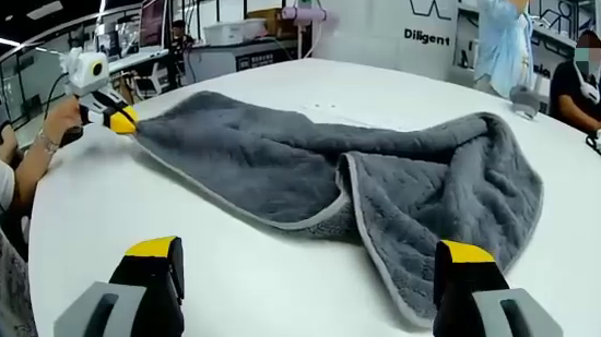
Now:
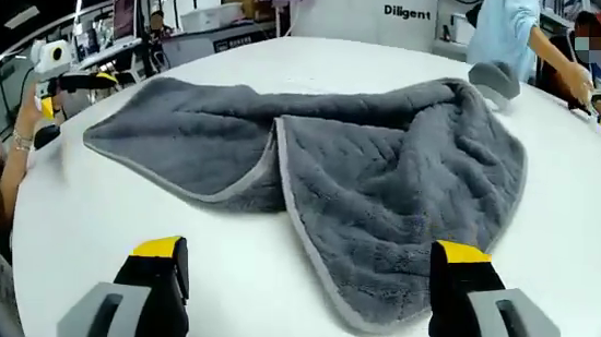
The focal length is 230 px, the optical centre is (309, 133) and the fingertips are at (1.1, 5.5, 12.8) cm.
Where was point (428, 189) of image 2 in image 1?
[465, 215]
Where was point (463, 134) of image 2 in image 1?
[492, 167]
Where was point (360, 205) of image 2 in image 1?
[414, 228]
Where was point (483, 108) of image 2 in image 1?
[512, 143]
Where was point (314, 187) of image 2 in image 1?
[380, 208]
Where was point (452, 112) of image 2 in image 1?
[485, 145]
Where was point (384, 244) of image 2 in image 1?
[430, 260]
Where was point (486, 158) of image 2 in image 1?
[509, 190]
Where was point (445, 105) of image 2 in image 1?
[480, 138]
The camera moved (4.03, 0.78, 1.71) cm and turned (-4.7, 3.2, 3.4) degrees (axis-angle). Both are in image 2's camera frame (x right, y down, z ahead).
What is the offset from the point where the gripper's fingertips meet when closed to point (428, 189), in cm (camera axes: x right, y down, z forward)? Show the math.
In image 1: (465, 215)
Lens distortion: too large to triangulate
Estimated depth ~ 16.9 cm
Right of the camera ~ 9.9 cm
Down from the camera ~ 4.6 cm
From the fingertips = (right, down, depth) - fingertips = (9.9, 4.6, 16.9) - (1.1, 5.5, 12.8) = (8.8, -0.9, 4.1) cm
Is that point where the fingertips would close? no
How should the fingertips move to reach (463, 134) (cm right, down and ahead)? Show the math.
In image 1: (492, 167)
Lens distortion: too large to triangulate
Estimated depth ~ 22.3 cm
Right of the camera ~ 17.8 cm
Down from the camera ~ 0.1 cm
From the fingertips = (right, down, depth) - fingertips = (17.8, 0.1, 22.3) - (1.1, 5.5, 12.8) = (16.7, -5.4, 9.5) cm
Is that point where the fingertips would close? no
